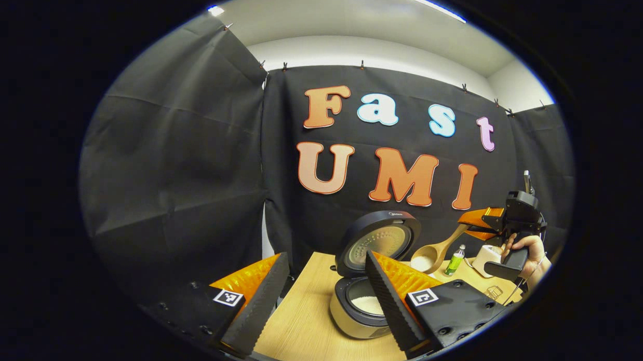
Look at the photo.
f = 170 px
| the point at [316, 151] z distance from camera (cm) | 93 |
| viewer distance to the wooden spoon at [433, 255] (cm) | 29 |
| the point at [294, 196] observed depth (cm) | 103 |
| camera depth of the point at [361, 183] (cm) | 87 |
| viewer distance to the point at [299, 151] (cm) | 96 |
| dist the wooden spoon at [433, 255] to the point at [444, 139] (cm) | 81 |
